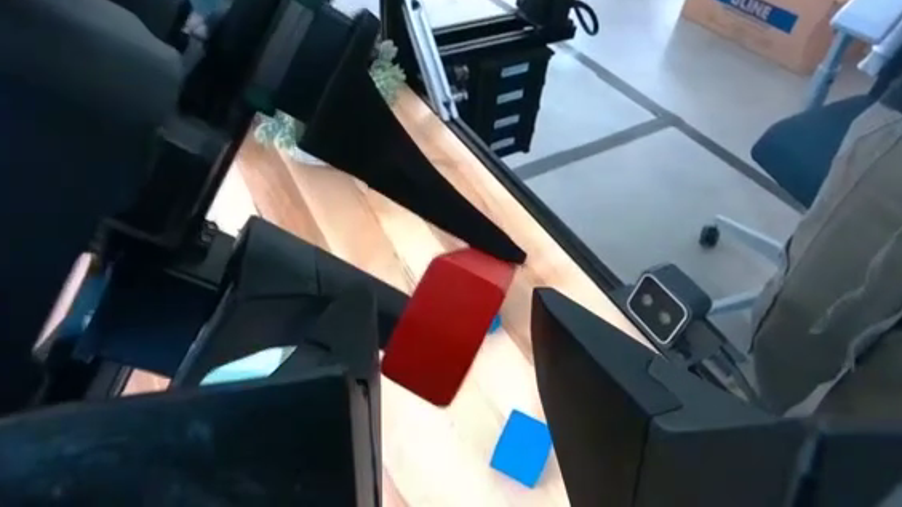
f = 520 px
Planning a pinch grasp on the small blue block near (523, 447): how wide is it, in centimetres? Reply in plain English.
The estimated width of the small blue block near (523, 447) is 3.2 cm.
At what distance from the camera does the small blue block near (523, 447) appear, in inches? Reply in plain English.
In this image, the depth of the small blue block near (523, 447) is roughly 12.6 in.
